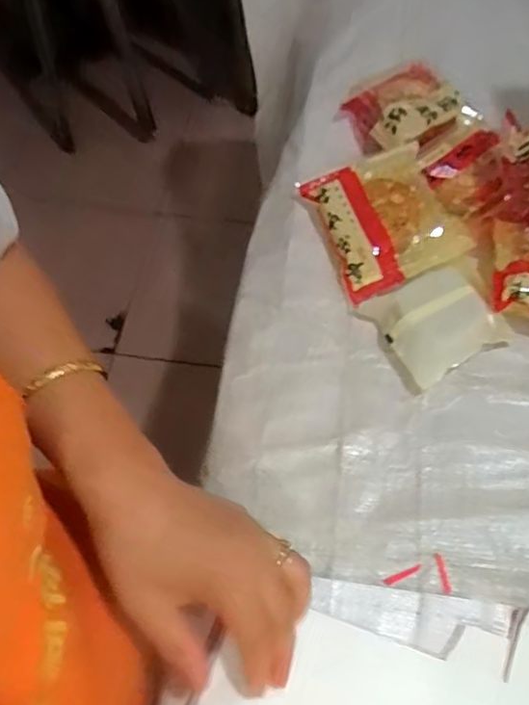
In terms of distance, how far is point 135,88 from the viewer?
157.7 centimetres

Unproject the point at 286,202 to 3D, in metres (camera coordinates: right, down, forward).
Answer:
(0.023, -0.135, 0.576)

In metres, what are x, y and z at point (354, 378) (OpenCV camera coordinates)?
(0.073, 0.022, 0.469)

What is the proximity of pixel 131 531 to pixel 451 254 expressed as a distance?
1.130 ft

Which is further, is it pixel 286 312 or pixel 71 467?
pixel 286 312

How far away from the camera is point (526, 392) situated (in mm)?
452

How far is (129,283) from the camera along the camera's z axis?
5.058ft

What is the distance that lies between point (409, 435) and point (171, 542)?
0.683 feet

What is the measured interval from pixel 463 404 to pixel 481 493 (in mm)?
74

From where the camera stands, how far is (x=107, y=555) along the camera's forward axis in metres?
0.312

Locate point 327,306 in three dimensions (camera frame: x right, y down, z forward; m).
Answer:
(0.056, -0.037, 0.513)

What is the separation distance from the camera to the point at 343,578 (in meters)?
0.379

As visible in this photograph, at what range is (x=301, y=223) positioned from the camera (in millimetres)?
555

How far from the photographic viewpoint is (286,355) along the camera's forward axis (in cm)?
48.2

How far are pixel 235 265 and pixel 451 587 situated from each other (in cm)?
111.8

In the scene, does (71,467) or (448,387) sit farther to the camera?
(448,387)

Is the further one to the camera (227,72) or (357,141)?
(227,72)

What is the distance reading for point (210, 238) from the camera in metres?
1.470

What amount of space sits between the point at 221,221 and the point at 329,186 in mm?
947

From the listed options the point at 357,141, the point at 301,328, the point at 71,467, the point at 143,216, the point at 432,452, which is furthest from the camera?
the point at 143,216

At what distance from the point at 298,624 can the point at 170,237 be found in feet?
4.221

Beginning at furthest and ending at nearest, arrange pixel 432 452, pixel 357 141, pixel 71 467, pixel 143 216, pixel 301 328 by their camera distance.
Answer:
pixel 143 216, pixel 357 141, pixel 301 328, pixel 432 452, pixel 71 467

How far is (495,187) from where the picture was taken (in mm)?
528
